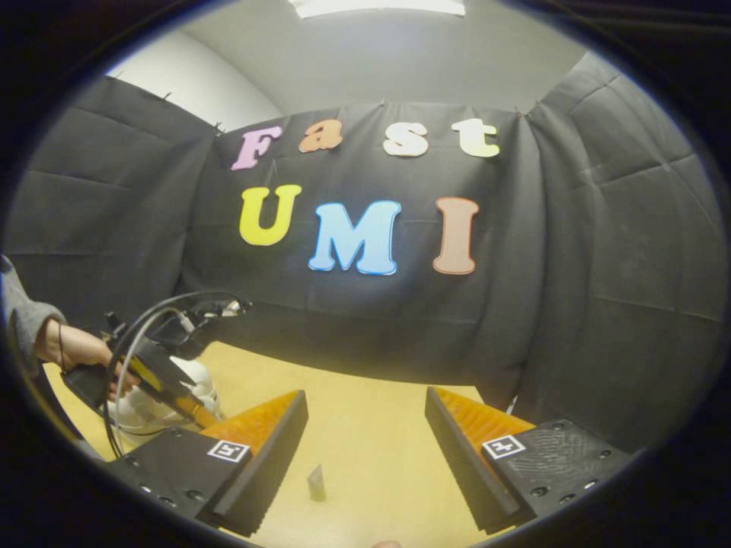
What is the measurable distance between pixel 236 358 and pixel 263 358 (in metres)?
0.10

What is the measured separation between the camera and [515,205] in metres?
0.70

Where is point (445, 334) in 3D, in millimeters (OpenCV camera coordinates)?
(259, 222, 738)

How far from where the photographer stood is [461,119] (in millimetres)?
777

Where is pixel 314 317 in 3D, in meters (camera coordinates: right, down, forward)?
(-0.183, 0.176, 0.837)

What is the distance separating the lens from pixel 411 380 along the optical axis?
0.75 metres

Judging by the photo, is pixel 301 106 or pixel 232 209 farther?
pixel 301 106

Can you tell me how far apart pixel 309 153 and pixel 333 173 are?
0.19 metres

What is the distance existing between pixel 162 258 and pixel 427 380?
4.471 feet

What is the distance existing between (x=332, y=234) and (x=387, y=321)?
39.5cm

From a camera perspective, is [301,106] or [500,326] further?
[301,106]

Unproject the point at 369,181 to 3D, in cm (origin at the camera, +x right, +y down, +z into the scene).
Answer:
(1.5, -38.7, 83.6)

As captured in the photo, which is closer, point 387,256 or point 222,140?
point 387,256

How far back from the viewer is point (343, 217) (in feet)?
2.77

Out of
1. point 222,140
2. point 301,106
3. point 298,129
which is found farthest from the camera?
point 301,106

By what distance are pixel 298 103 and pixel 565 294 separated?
2.77 m

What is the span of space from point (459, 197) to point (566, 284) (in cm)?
48.3

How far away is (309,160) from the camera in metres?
0.90

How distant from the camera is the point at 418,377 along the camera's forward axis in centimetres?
74.2

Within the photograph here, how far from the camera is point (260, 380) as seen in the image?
576 millimetres

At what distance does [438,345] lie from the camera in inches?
29.07

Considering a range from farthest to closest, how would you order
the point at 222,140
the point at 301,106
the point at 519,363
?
the point at 301,106
the point at 222,140
the point at 519,363

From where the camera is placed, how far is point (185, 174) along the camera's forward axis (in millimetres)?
981
